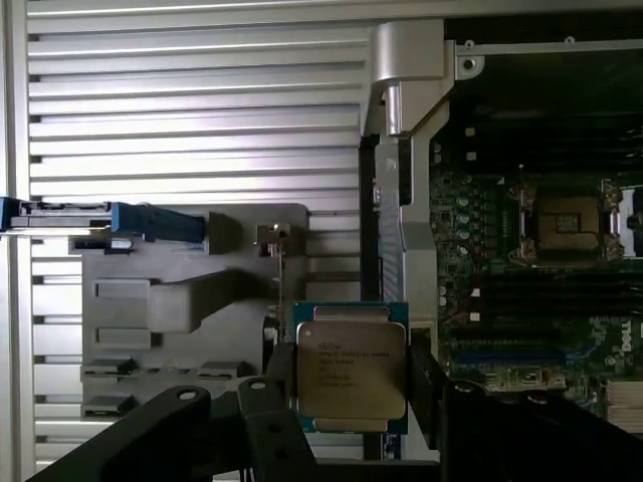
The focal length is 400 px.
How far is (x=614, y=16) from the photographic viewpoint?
19.7 centimetres

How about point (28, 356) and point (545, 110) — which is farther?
point (28, 356)

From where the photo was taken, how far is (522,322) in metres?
0.346

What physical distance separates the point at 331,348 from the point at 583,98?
0.972 feet

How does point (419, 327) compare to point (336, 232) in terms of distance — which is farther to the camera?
point (336, 232)

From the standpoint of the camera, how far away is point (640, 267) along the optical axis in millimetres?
340

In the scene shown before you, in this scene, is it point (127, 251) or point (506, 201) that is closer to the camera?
point (506, 201)

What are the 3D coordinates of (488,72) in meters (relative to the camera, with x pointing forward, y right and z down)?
(0.230, 0.099, -0.102)

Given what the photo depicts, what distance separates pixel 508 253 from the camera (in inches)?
13.65

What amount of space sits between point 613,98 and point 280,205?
28.2 centimetres

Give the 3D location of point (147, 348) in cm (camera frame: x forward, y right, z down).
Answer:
(36.4, -16.1, 9.6)

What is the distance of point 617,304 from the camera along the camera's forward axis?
1.114 ft

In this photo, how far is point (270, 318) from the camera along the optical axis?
30.3 centimetres

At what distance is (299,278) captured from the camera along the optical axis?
0.372 metres

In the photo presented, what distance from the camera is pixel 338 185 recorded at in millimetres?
369

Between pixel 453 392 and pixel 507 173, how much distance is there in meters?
0.295

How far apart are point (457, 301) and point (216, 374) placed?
0.725 feet

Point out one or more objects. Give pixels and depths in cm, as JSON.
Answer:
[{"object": "cpu", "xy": [351, 367], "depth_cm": 13.8}, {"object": "socket", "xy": [569, 223], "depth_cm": 34.0}]
